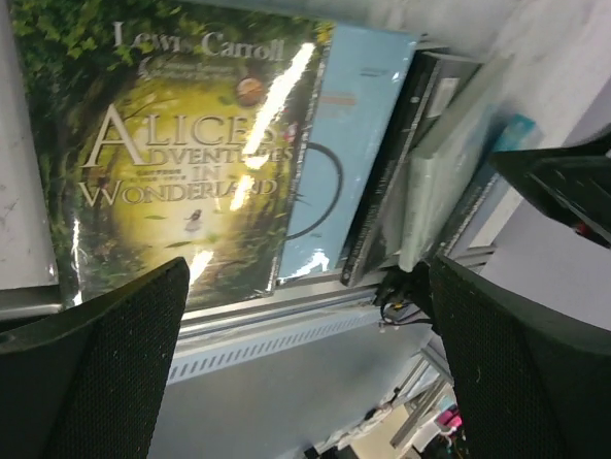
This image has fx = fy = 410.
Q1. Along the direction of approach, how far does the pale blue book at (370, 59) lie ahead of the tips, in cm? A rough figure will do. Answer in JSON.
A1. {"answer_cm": 16}

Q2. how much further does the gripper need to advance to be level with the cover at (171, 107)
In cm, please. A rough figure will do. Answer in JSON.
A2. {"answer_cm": 10}

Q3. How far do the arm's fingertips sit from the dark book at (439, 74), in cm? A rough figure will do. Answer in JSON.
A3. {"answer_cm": 21}

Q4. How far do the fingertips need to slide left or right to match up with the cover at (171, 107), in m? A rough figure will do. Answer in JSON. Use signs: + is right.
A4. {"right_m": -0.07}

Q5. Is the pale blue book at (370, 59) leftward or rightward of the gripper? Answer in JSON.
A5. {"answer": "right"}

